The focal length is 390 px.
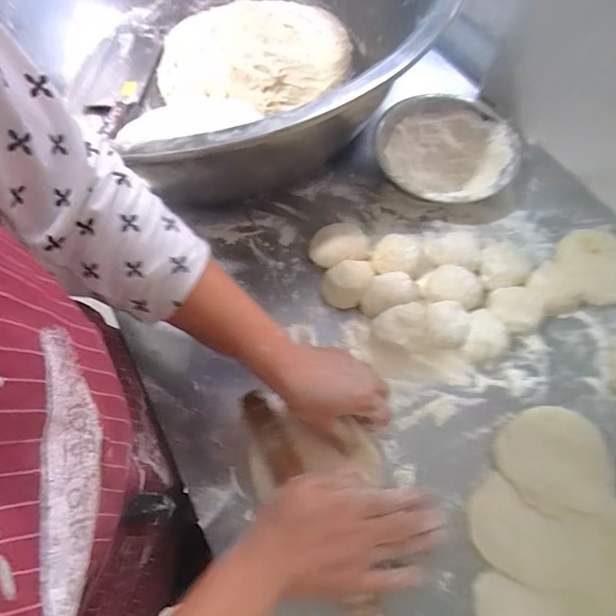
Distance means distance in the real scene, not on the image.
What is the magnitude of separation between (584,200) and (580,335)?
0.649 ft

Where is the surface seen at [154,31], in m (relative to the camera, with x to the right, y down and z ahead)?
(-0.252, -0.455, 0.643)

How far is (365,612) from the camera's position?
31.7cm

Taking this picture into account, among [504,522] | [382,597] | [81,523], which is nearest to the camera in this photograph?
[81,523]

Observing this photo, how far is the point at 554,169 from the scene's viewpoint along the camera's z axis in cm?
54.1

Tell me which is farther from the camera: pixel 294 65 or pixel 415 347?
pixel 294 65

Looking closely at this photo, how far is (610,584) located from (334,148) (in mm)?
525

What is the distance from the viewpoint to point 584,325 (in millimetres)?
441

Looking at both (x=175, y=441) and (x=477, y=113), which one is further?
(x=477, y=113)

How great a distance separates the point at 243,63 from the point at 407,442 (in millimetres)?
525

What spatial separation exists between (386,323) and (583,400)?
218 mm

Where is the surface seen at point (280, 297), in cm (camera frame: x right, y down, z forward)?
(-3.3, -1.3, 46.1)

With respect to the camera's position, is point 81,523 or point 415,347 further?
point 415,347

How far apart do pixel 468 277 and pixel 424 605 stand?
311 millimetres

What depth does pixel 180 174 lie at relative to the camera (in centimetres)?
39.6

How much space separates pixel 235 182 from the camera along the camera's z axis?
0.435 meters

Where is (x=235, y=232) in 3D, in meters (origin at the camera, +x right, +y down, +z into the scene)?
(-0.093, -0.095, 0.497)

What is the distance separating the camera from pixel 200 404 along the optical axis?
1.363ft

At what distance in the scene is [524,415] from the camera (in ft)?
1.301

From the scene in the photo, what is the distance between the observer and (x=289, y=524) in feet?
1.025

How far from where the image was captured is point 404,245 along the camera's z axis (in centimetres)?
44.9

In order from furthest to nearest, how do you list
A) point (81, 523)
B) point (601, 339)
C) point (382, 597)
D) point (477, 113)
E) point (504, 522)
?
point (477, 113)
point (601, 339)
point (504, 522)
point (382, 597)
point (81, 523)

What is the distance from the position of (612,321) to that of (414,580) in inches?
13.74
